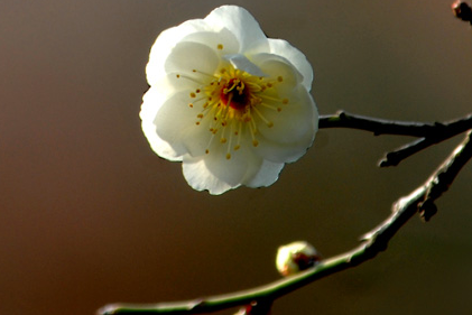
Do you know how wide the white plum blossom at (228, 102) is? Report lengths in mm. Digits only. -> 25
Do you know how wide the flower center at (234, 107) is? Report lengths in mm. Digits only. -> 15
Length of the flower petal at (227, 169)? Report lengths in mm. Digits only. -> 14
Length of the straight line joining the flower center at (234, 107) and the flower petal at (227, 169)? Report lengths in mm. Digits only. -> 11
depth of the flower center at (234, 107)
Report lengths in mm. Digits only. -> 158
